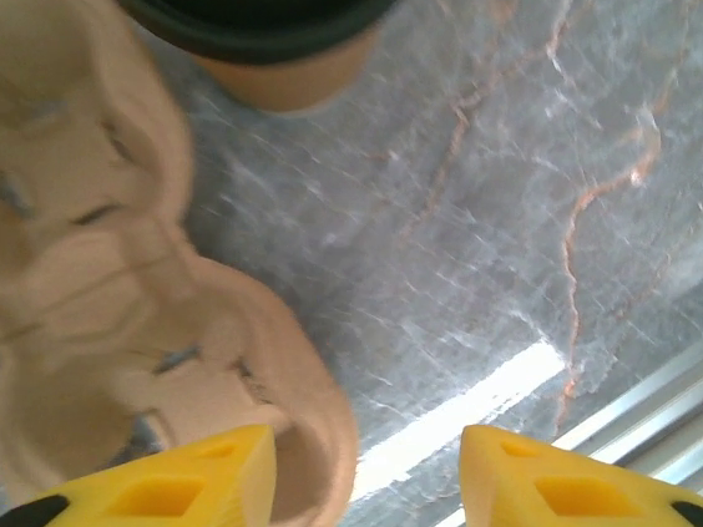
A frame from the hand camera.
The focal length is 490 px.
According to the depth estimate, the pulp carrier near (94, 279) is 15.6 cm from the camera.
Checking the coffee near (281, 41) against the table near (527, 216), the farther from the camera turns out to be the table.
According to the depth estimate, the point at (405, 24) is 20.5 cm from the camera.
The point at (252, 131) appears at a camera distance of 20.1 cm.
